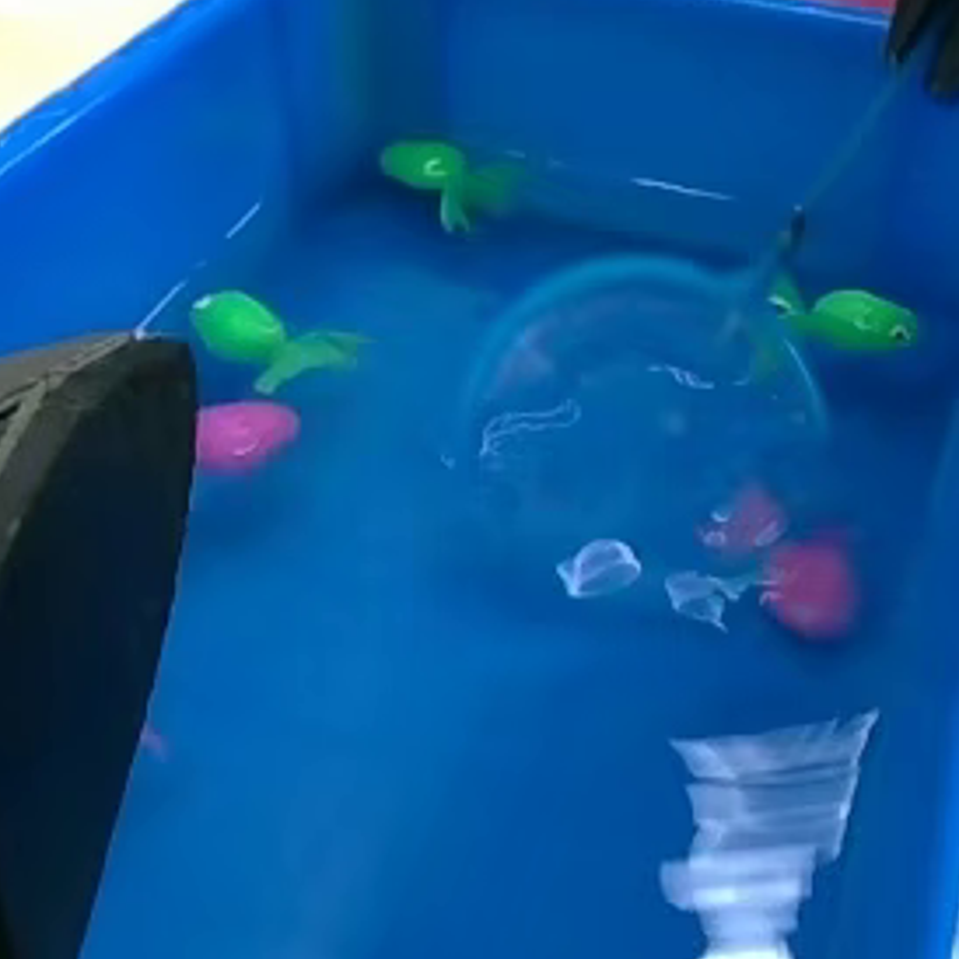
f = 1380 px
breadth of the pink fish at x=810, y=596: 1.6 cm
